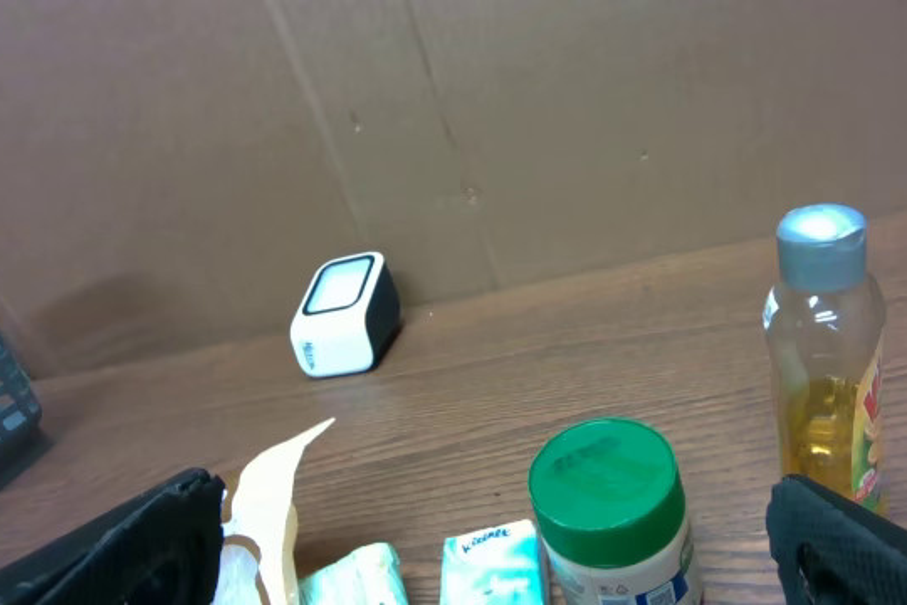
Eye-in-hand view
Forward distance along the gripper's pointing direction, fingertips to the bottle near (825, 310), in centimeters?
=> 11.9 cm
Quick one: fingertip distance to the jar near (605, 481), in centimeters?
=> 14.8 cm
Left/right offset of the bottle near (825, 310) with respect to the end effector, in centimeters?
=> right by 12.2 cm
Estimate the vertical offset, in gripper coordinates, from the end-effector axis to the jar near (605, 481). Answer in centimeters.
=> down by 9.5 cm
